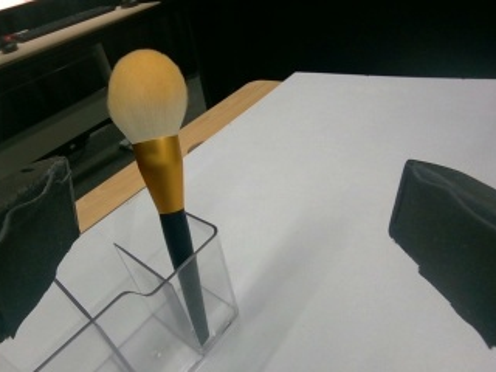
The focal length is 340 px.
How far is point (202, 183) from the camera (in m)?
0.40
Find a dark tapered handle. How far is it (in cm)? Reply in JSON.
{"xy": [174, 220], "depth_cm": 20.5}
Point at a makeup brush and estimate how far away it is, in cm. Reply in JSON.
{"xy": [146, 96], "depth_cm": 18.2}
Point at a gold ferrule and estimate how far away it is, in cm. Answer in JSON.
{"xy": [157, 152], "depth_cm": 19.4}
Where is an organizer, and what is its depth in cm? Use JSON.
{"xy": [107, 323], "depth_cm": 15.8}
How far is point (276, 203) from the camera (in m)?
0.34
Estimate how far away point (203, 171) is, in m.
0.42
